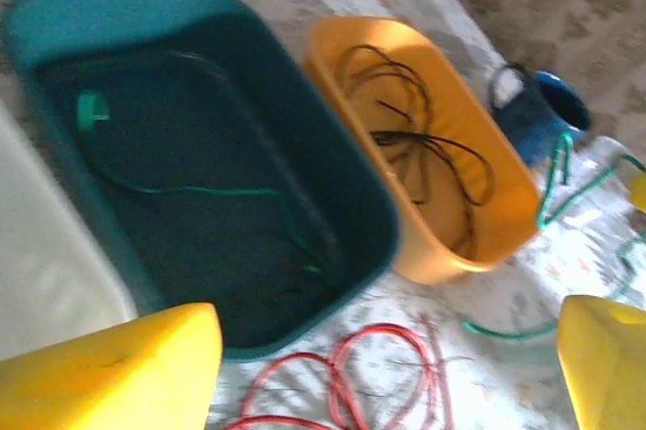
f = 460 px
If the camera rolled a full turn around its lens axis, which side of the image would the blue mug at (546, 111) be on, left or right?
Answer: right
Which image half, right or left, should the arm drop a lid in so it shares a side with the blue mug at (546, 111)?
Answer: right
